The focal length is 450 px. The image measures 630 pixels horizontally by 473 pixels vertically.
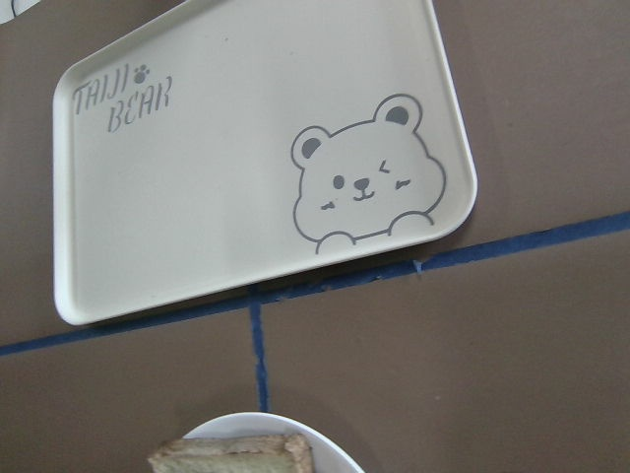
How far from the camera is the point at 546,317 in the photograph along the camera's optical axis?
10.38 inches

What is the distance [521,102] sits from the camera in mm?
291

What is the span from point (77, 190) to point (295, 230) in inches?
9.73

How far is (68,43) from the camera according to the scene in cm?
49.7

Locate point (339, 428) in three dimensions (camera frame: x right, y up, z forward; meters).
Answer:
(0.015, -0.127, 0.300)

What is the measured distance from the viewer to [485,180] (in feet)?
0.96

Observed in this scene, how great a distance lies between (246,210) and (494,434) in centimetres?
22.9

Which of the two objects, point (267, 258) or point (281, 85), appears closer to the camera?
point (267, 258)

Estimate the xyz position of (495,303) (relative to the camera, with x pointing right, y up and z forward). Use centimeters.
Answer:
(10.9, -4.1, 27.6)

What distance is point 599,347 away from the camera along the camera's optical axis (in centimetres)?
25.1

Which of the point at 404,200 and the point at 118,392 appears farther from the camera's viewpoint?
the point at 118,392

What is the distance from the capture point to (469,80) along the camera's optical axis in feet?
1.01

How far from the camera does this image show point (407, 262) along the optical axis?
301 mm

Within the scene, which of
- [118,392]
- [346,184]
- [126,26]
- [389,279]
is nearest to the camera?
[389,279]

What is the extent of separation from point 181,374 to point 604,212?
0.31 m

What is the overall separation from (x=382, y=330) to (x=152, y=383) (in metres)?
0.20

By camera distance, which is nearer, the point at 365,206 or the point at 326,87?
the point at 365,206

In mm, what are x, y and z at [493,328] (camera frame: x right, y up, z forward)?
(107, -56, 274)

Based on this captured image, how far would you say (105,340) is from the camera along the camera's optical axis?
1.300ft

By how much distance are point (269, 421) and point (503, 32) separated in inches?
11.70

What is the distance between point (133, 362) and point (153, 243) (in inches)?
3.94

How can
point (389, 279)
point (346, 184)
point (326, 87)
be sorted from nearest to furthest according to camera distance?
point (389, 279), point (346, 184), point (326, 87)

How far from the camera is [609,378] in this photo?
246 mm
